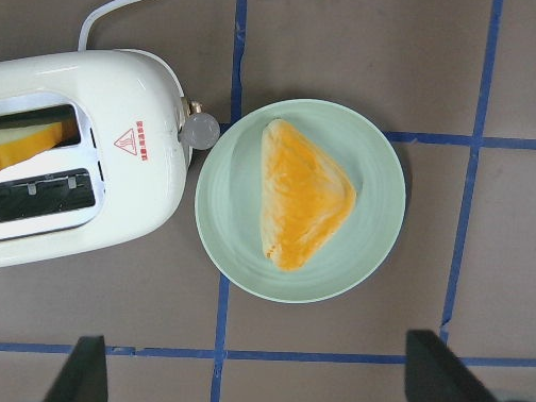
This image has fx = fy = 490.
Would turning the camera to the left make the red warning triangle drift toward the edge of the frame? No.
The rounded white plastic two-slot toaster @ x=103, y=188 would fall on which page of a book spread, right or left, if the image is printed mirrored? Right.
